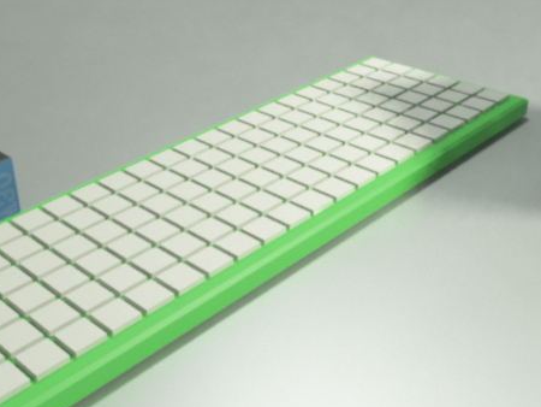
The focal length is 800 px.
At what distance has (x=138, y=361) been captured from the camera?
1.127ft

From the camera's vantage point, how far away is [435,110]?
534 mm

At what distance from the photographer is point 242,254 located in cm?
38.9

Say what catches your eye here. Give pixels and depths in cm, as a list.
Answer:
- keyboard (138, 257): 38.5 cm

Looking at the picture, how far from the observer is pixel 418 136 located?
499 mm

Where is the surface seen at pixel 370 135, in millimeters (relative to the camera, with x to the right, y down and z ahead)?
(62, -42, 503)

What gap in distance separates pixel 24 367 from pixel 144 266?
0.079m

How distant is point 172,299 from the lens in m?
0.361

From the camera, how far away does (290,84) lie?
0.618 m

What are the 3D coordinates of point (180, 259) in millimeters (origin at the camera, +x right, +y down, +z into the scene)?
(-43, 27, 387)

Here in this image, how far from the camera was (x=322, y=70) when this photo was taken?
2.112 ft

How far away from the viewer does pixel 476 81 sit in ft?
2.036
